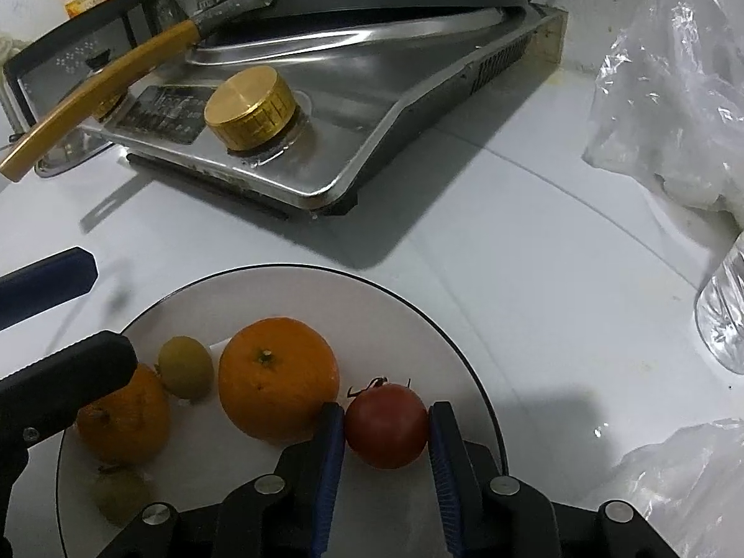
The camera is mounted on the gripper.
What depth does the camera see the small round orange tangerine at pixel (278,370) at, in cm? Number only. 11.5
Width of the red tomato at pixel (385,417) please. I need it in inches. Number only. 1.1
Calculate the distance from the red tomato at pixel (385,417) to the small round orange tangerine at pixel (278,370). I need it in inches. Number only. 1.4
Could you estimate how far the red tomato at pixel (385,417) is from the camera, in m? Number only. 0.113
